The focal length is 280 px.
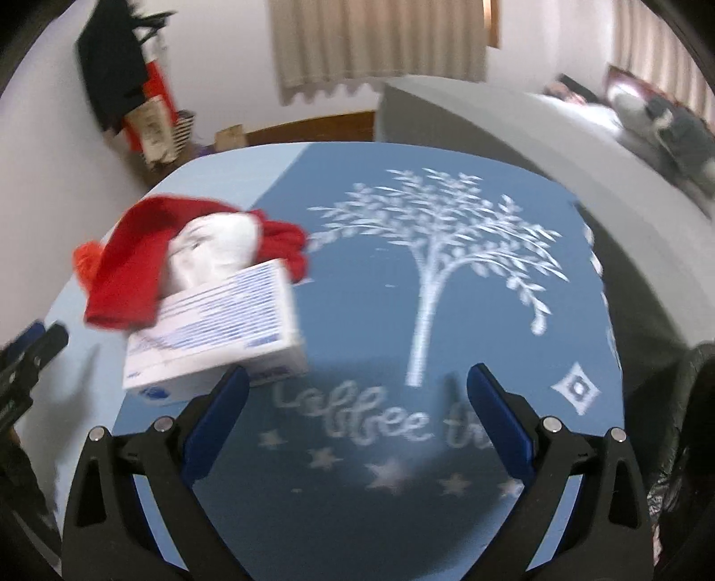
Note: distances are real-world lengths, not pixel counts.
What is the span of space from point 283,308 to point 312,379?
0.039m

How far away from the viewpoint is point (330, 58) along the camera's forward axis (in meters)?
1.285

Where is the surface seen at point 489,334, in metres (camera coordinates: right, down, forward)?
(0.071, 0.022, 0.137)

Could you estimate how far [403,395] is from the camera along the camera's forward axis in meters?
0.121

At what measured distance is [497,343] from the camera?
133 mm

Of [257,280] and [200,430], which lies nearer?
[200,430]

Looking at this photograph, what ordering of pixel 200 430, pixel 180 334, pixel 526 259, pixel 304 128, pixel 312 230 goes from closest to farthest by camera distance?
pixel 200 430 → pixel 180 334 → pixel 526 259 → pixel 312 230 → pixel 304 128

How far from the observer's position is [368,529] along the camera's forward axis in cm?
8.2

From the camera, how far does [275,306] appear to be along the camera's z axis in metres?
0.121

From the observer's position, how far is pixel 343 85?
1.507 metres

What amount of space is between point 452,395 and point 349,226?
0.140m

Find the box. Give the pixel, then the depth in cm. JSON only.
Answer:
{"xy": [215, 331], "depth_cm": 11.5}

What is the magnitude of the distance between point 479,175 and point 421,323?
0.198 metres

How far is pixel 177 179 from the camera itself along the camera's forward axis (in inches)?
13.07

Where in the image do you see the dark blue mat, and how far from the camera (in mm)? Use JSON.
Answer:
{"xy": [358, 514], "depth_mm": 87}

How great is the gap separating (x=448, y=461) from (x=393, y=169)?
0.838 feet

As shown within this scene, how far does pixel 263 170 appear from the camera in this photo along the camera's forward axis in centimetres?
28.9

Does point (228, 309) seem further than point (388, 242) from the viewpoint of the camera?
No

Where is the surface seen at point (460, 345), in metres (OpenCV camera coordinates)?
(0.053, 0.027, 0.135)
